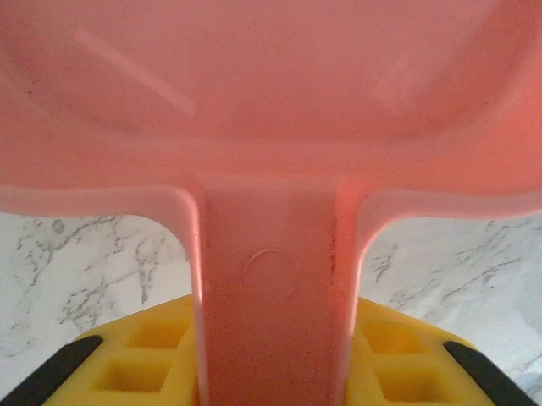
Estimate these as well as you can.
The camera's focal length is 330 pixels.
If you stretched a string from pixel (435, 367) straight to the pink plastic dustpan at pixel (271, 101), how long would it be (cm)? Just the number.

6.5

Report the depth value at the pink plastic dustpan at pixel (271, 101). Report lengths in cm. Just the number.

8.1

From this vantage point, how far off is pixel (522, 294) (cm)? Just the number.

12.8

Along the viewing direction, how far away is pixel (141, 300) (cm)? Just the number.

12.6

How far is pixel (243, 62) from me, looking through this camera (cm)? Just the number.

7.9

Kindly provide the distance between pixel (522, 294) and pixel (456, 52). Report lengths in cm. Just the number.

10.3

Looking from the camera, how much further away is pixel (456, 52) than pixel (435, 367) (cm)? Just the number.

2.1

